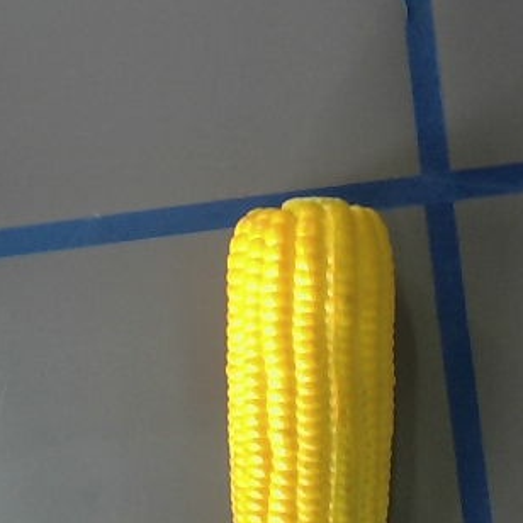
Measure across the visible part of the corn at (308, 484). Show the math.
True size ≈ 4.7 cm
Edge pixels: (231, 484), (388, 484)
Apparent size = 388 - 231 = 157 px
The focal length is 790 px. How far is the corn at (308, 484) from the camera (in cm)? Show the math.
Depth = focal length * true size / apparent size = 790 * 4.7 / 157 = 23.6 cm
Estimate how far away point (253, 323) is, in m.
0.23
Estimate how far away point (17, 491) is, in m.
0.27
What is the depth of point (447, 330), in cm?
26.6
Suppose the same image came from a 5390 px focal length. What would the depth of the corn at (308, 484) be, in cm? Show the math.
Depth = focal length * true size / apparent size = 5390 * 4.7 / 157 = 161.4 cm
